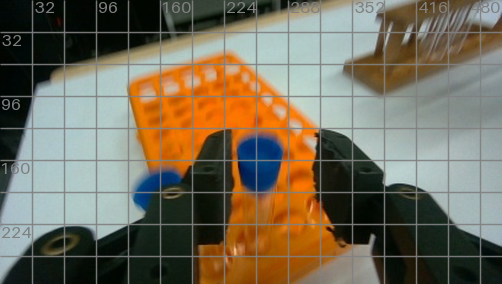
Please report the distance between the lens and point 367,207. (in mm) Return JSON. {"answer_mm": 75}
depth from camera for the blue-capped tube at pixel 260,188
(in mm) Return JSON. {"answer_mm": 83}
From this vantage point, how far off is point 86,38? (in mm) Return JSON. {"answer_mm": 1769}
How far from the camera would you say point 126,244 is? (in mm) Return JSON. {"answer_mm": 68}
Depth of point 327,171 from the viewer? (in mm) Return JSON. {"answer_mm": 89}
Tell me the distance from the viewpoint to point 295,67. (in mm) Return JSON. {"answer_mm": 360}
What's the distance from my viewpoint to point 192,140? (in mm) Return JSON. {"answer_mm": 199}
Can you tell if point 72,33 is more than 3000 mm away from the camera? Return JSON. {"answer": false}
